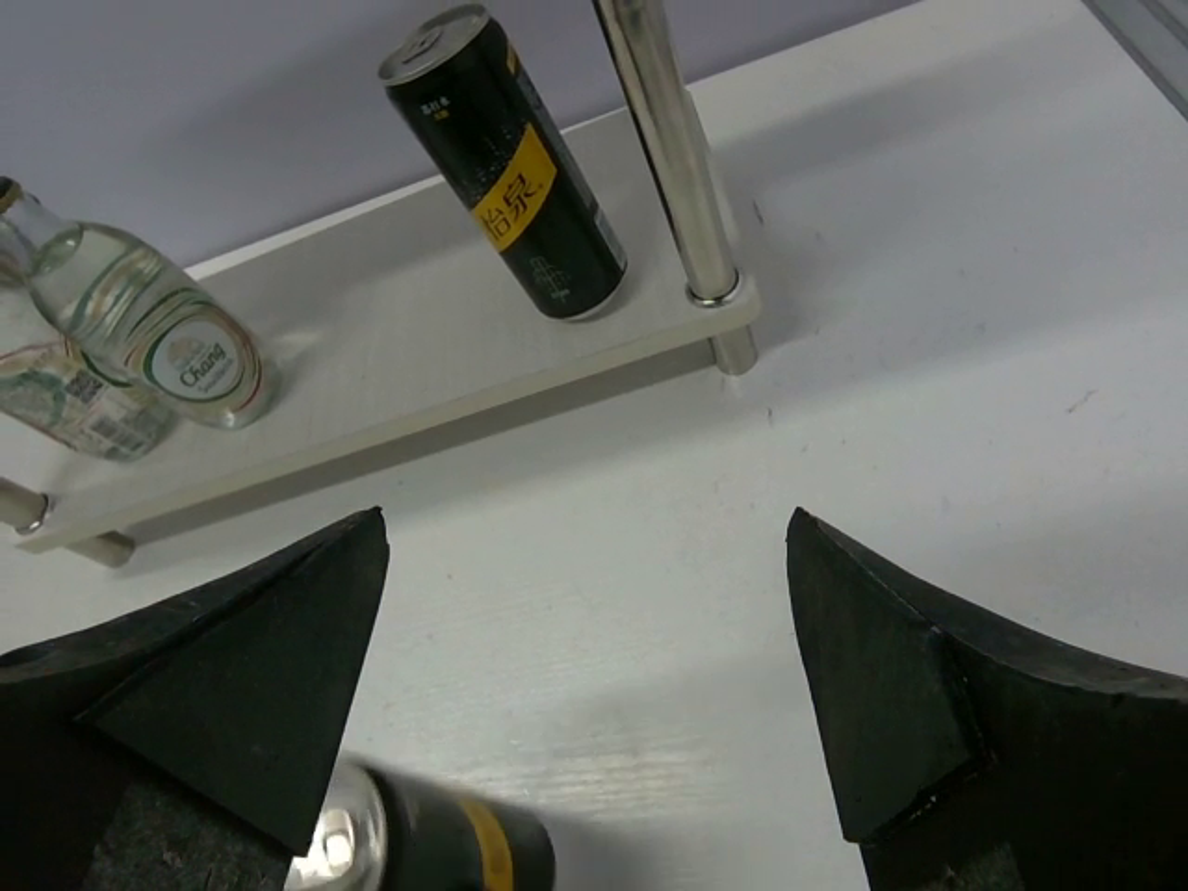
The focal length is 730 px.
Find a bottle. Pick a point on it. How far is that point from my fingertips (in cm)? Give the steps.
Where the fingertips would meet: at (583, 532), depth ≈ 14.9 cm
Bottle: at (108, 292), depth ≈ 35.9 cm
Ahead = object depth - fingertip depth = 35.9 - 14.9 = 21.0 cm
Right of the fingertips ≈ -24.4 cm
Down from the fingertips ≈ -9.3 cm
Distance = √(ahead² + right² + down²) = √(21.0² + (-24.4)² + (-9.3)²) = 33.5 cm
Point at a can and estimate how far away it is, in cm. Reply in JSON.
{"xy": [459, 84], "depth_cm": 29.2}
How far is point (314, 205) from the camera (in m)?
0.651
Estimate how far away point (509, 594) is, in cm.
40.3
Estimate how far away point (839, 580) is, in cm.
11.2
